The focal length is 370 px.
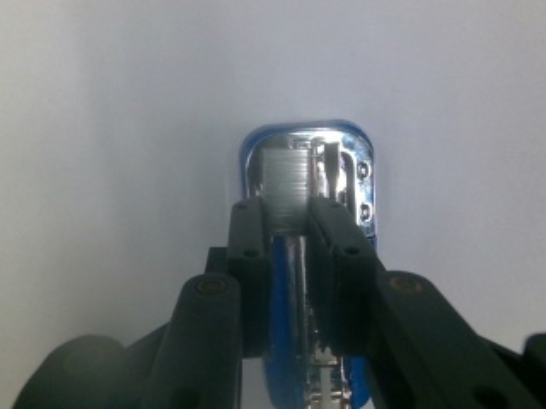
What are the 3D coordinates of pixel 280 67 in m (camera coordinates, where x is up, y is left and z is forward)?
(0.060, -0.003, 0.161)

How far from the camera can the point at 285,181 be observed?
10.9 centimetres

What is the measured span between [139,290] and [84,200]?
5.0cm

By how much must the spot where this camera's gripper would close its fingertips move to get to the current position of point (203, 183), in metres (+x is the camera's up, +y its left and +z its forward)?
(0.016, 0.034, 0.055)

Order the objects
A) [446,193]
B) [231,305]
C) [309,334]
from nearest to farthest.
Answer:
[231,305], [309,334], [446,193]

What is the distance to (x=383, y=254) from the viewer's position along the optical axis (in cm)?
17.5

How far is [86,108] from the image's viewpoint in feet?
0.53

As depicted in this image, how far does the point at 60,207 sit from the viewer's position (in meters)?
0.17

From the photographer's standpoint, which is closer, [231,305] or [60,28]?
[231,305]

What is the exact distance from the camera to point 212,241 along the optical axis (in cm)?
17.2

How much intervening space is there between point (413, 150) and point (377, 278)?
10.9cm

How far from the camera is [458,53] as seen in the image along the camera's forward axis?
0.531 ft

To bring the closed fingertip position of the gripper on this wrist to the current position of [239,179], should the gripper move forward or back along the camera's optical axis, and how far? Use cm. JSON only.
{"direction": "forward", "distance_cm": 5.5}

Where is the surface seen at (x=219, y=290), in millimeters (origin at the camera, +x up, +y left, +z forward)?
(-16, 10, 69)

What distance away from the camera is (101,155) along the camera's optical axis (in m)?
0.17

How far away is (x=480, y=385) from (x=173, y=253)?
144 millimetres

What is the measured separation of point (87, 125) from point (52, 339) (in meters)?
0.11

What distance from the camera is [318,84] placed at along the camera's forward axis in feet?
0.53

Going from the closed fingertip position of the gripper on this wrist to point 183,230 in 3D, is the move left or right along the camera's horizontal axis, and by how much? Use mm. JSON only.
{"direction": "left", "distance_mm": 44}

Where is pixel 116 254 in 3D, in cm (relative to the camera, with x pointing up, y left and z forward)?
(-2.4, 7.4, 17.2)

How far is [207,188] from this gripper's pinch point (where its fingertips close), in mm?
66

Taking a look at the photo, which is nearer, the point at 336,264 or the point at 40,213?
the point at 336,264

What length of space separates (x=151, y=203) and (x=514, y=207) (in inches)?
6.49

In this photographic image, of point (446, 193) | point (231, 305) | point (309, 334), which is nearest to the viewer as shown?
point (231, 305)

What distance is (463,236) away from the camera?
174mm

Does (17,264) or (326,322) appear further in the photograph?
(17,264)
